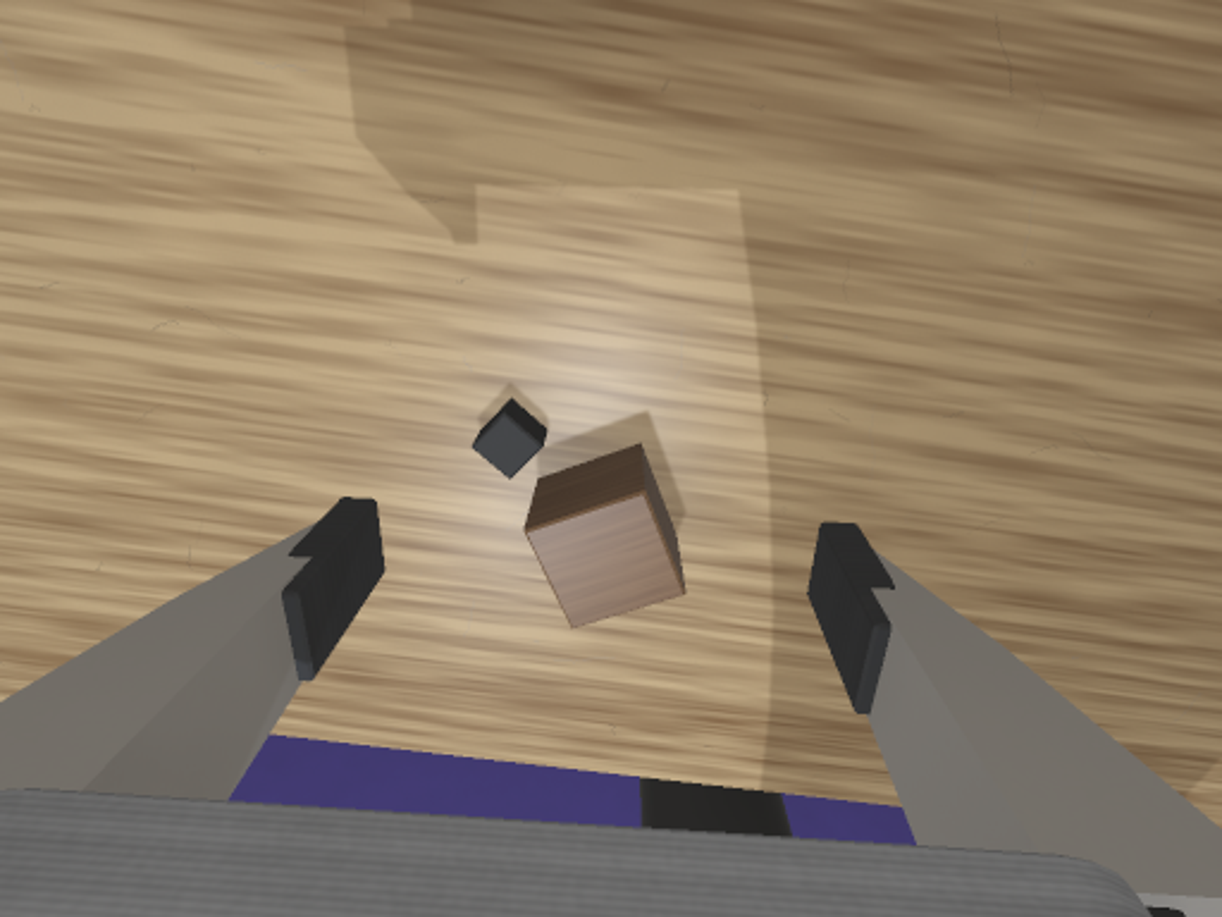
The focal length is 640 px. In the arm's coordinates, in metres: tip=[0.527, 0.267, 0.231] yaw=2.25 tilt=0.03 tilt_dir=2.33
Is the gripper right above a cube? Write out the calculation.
Cube: at (509, 438)
Where the gripper would land: (607, 367)
Error right in the picture ≈ -0.035 m
Error up in the picture ≈ -0.023 m
Picture right, in the arm's axes = (cos(yaw), sin(yaw)) = (cos(2.25), sin(2.25)) = (-0.628, 0.778)
Picture up, in the arm's axes = (-sin(yaw), cos(yaw)) = (-0.778, -0.628)
Move = error right × picture right + error up × picture up = -0.035 × (-0.628, 0.778) + (-0.023) × (-0.778, -0.628) = (0.040, -0.013) m
Target = tip + move = (0.527, 0.267) + (0.040, -0.013) = (0.567, 0.254) m
Length of the move = √(0.040² + (-0.013)²) = 0.042 m
Lined up (within 0.02 m)? 0.042 ≥ 0.02, so no
